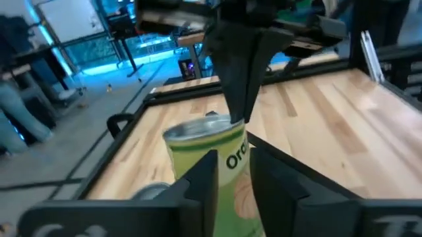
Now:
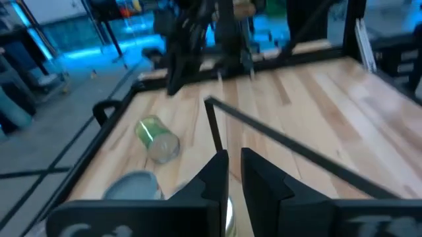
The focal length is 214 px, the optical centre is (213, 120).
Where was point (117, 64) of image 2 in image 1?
[131, 78]
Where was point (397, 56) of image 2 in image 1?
[406, 67]
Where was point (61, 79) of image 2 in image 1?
[80, 94]
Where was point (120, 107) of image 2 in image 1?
[132, 120]
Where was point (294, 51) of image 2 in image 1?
[301, 64]
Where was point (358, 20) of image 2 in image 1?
[363, 32]
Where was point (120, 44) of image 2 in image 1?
[135, 60]
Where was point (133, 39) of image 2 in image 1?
[147, 55]
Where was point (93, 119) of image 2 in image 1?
[108, 131]
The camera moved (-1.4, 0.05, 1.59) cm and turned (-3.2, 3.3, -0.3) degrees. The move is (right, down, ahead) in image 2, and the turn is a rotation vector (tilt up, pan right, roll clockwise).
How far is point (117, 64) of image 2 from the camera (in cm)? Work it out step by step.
Same point in image 1: (131, 78)
Lens distortion: small
With the camera's turn undone = (131, 78) rotated by (3.2, -3.3, 0.3) degrees = (116, 64)
Shift in x = 116 - 117 = -1 px, too small to triangulate
Estimated depth ≈ 421.9 cm
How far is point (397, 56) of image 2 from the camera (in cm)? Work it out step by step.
Same point in image 1: (406, 67)
Lens distortion: small
With the camera's turn undone = (406, 67) rotated by (3.2, -3.3, 0.3) degrees = (388, 58)
Shift in x = 388 - 397 = -9 px, too small to triangulate
Estimated depth ≈ 66.2 cm
